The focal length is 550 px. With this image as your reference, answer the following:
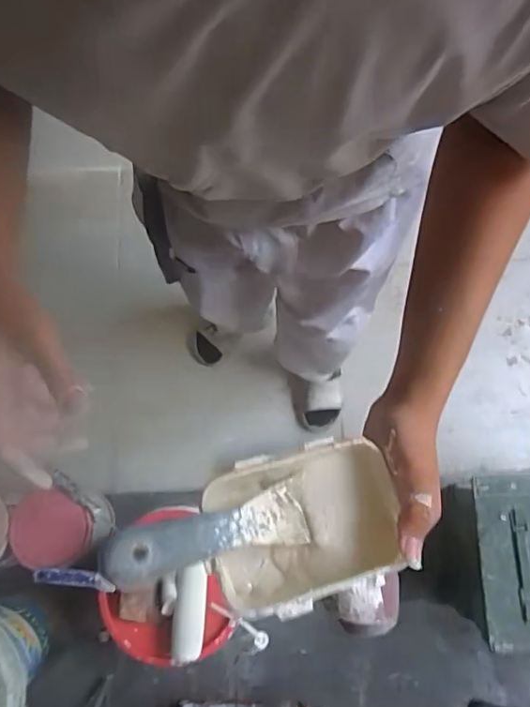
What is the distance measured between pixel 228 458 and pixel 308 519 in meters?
0.993

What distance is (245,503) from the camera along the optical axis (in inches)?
15.12

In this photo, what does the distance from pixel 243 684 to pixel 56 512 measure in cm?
60.1

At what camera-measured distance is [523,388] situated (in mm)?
1449

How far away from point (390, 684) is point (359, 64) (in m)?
1.410

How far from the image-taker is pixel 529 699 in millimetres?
1258

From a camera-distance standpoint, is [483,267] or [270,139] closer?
[270,139]

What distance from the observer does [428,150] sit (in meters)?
0.557

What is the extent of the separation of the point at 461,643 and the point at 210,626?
0.665 meters

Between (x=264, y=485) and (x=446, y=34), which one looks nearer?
(x=446, y=34)

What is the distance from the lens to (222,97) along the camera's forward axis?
297mm

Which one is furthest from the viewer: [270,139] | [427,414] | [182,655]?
[182,655]

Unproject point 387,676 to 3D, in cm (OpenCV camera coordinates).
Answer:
(29.6, 77.8, 129.6)

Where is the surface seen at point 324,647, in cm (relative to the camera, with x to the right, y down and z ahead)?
(14.2, 70.5, 129.4)

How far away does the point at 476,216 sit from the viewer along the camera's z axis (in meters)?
0.411

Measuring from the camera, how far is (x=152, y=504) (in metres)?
1.330

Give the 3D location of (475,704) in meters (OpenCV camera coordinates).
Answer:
(0.492, 0.824, 1.257)

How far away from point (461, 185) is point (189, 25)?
259mm

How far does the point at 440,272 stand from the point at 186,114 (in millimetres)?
222

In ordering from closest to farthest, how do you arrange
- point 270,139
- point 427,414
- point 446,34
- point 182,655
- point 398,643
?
1. point 446,34
2. point 270,139
3. point 427,414
4. point 182,655
5. point 398,643

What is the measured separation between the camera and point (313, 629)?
1.287m

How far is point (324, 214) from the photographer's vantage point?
1.944ft

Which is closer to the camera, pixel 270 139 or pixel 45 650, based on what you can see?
pixel 270 139
